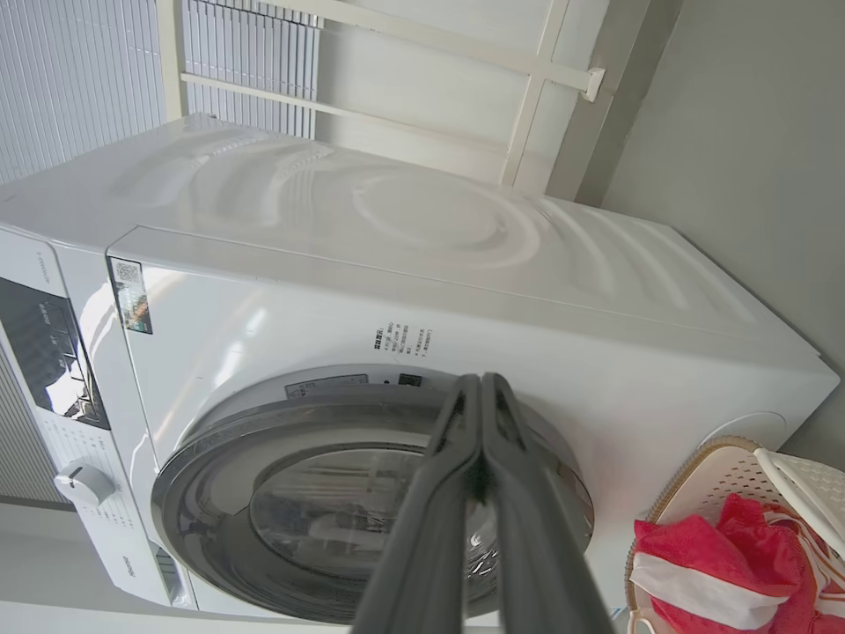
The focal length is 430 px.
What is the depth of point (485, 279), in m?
0.420
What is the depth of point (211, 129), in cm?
61.4
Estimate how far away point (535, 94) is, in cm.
99.8
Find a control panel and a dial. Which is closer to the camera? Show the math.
Control panel: at (47, 352), depth ≈ 36.7 cm
Dial: at (85, 482), depth ≈ 44.0 cm
Comparison: 36.7 < 44.0
Closer to the camera: control panel
